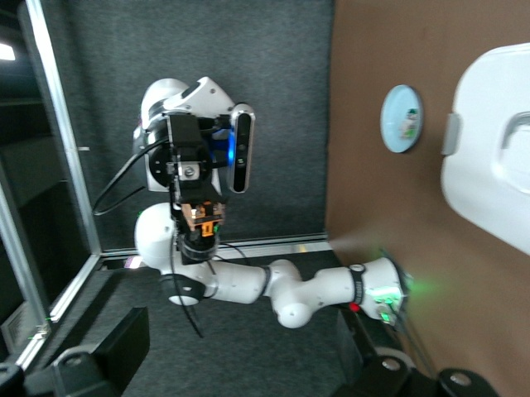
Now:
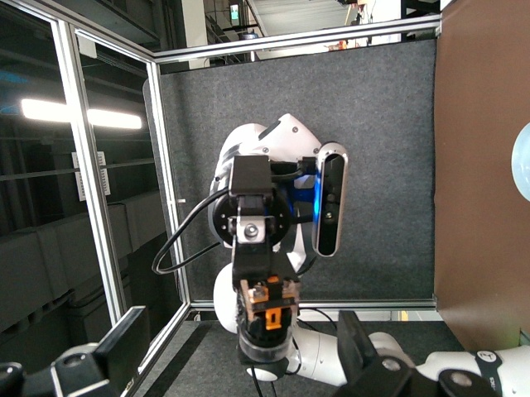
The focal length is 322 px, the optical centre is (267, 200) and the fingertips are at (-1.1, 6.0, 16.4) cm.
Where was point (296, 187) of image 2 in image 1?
[213, 138]
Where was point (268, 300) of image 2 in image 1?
[205, 216]
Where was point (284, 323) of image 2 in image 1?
[214, 232]
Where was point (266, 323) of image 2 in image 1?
[202, 233]
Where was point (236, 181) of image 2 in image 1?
[175, 136]
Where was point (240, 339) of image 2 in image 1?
[183, 249]
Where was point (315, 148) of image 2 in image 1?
[229, 106]
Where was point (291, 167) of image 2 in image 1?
[210, 122]
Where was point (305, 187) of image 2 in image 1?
[220, 138]
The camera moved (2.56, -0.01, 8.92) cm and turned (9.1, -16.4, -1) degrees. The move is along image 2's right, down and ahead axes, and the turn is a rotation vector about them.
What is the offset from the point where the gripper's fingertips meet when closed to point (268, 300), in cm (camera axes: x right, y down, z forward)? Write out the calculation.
In image 1: (205, 216)
Lens distortion: small
With the camera's turn undone = (205, 216) rotated by (-9.1, 16.4, 1) degrees = (297, 268)
Disparity in y = 268 − 300 = -32 px
Pixels from centre = 268 − 200 = 68 px
Depth = (focal length × move down − pixels from centre × move ahead) / disparity = (322 × (-0.01) − 68 × 8.92) / (-32) = (-3.22 − 606.56) / (-32) = -609.78 / (-32) = 19.1 cm
Right of the camera = (x − centre x) × depth / focal length = (268 − 267) × 19.1 / 322 = 0.1 cm
Down from the camera = (y − centre y) × depth / focal length = (300 − 200) × 19.1 / 322 = 5.9 cm
From the fingertips = (right, down, depth) − fingertips = (0.1, 5.9, 19.1) − (-1.1, 6.0, 16.4) = (1.2, -0.1, 2.7) cm
Between the fingers? no
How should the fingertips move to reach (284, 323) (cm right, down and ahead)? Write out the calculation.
In image 1: (214, 232)
Lens distortion: small
With the camera's turn undone = (214, 232) rotated by (-9.1, 16.4, 1) degrees = (306, 285)
Disparity in y = 285 − 323 = -38 px
Pixels from centre = 285 − 200 = 85 px
Depth = (focal length × move down − pixels from centre × move ahead) / disparity = (322 × (-0.01) − 85 × 8.92) / (-38) = (-3.22 − 758.2) / (-38) = -761.42 / (-38) = 20.0 cm
Right of the camera ≈ 1.1 cm
Down from the camera ≈ 7.8 cm
From the fingertips = (right, down, depth) − fingertips = (1.1, 7.8, 20.0) − (-1.1, 6.0, 16.4) = (2.2, 1.8, 3.6) cm
Between the fingers? no
